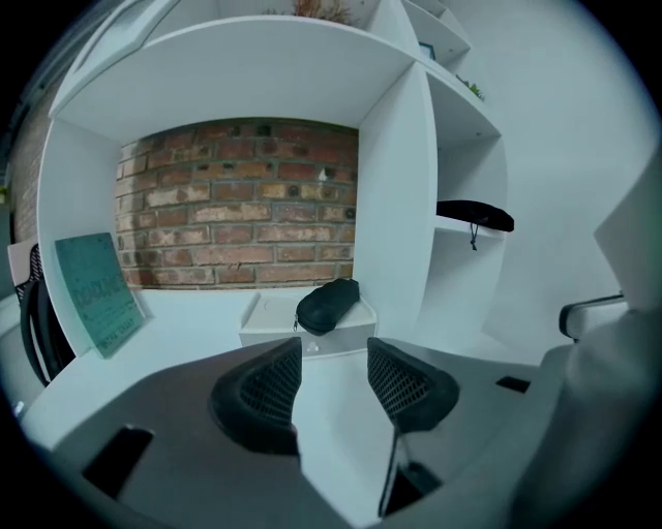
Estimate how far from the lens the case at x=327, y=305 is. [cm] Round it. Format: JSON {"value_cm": 22}
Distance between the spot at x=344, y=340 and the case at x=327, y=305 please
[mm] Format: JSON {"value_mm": 93}
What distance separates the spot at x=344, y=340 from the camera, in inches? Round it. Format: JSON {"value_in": 10}
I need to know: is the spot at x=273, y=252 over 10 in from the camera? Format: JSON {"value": true}
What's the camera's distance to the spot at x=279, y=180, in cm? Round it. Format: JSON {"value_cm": 38}
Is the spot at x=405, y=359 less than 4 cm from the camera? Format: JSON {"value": false}
